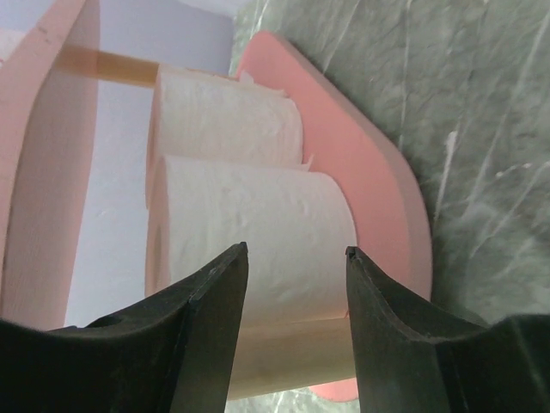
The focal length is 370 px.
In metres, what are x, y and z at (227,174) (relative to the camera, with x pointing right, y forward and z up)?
(-0.026, 0.209, 0.018)

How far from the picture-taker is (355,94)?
272 millimetres

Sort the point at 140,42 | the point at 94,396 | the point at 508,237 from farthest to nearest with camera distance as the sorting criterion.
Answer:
1. the point at 140,42
2. the point at 508,237
3. the point at 94,396

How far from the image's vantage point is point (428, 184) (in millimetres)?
198

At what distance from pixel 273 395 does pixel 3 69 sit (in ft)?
1.13

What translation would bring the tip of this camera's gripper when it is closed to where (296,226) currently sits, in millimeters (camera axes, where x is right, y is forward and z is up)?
(4, 55, 7)

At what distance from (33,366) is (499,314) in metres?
0.17

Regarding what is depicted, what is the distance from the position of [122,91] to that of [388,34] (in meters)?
0.52

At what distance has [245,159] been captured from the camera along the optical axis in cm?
26.5

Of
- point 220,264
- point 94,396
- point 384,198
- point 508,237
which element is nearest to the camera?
point 94,396

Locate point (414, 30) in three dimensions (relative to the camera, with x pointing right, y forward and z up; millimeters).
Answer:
(84, 215, 106)

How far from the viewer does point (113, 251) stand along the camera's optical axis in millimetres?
692

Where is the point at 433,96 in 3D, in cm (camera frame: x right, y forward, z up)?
(8.8, 19.8, 6.1)

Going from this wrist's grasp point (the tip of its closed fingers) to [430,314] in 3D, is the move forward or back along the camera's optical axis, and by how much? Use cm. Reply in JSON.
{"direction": "back", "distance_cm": 7.3}

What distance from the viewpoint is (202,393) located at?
0.295ft

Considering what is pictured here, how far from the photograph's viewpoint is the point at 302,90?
0.29 meters

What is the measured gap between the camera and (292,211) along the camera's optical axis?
0.681 ft

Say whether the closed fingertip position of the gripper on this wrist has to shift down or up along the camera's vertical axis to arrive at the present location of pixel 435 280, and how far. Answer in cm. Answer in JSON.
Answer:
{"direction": "down", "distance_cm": 2.1}

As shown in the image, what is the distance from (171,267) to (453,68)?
17.4 centimetres

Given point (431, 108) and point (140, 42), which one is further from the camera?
point (140, 42)

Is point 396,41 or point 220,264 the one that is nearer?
point 220,264

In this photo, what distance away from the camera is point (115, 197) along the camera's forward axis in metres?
0.67

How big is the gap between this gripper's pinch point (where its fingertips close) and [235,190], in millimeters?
66

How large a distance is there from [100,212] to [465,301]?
2.074ft

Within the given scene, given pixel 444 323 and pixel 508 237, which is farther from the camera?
pixel 508 237

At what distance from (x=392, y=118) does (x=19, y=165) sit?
192 millimetres

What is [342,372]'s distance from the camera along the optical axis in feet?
0.59
